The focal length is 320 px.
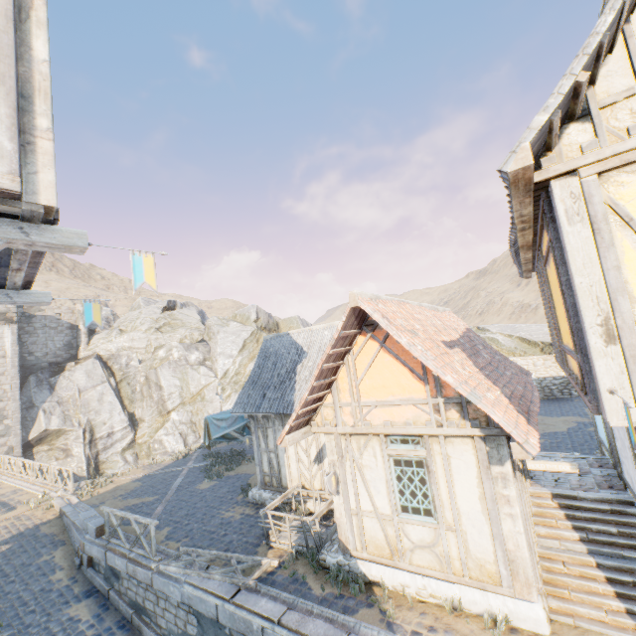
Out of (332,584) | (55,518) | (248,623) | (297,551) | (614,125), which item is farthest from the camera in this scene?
(55,518)

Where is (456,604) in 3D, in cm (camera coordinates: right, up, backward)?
(269, -556, -616)

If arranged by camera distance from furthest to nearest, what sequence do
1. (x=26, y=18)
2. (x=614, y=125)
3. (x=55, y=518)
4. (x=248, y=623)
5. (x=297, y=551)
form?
(x=55, y=518) → (x=297, y=551) → (x=248, y=623) → (x=614, y=125) → (x=26, y=18)

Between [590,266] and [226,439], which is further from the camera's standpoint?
[226,439]

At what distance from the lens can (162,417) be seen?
32.6 meters

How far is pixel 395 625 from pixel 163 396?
32204 millimetres

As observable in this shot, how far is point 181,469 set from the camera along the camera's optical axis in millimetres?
17844

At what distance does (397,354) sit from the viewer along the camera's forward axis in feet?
22.6

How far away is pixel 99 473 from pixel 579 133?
127 ft

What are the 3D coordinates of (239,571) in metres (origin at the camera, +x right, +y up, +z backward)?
(-1.95, -6.34, -7.94)

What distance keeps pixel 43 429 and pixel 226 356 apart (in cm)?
1729

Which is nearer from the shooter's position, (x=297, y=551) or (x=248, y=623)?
(x=248, y=623)

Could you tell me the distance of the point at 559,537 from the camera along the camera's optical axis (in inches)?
259

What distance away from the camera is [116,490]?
15906mm

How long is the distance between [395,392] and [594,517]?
4726 mm

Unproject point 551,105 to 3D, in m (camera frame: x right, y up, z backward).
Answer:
(2.47, 2.25, -3.38)

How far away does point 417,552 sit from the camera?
677 centimetres

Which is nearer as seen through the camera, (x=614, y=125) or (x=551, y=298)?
(x=614, y=125)

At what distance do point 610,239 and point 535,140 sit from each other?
145cm

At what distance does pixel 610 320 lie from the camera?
12.1 feet

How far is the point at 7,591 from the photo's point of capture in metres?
10.3

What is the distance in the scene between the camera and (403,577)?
22.2ft

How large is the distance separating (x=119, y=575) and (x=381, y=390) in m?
10.3
